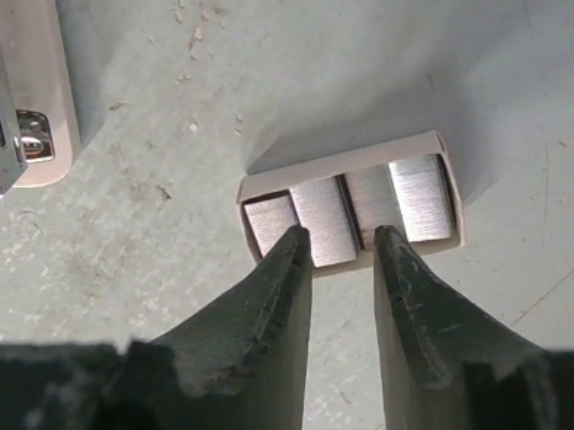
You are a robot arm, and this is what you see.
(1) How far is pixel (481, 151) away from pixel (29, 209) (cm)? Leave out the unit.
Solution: 13
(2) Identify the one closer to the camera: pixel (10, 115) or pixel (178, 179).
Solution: pixel (10, 115)
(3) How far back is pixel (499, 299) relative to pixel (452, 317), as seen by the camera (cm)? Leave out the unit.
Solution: 10
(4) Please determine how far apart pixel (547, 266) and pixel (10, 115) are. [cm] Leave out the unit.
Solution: 15
